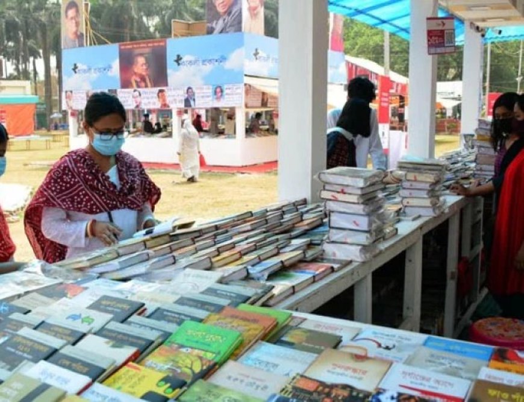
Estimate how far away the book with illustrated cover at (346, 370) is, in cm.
109.7
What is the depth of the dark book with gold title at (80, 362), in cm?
108.3
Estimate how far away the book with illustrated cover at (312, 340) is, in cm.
126.5
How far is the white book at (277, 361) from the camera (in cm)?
115.5
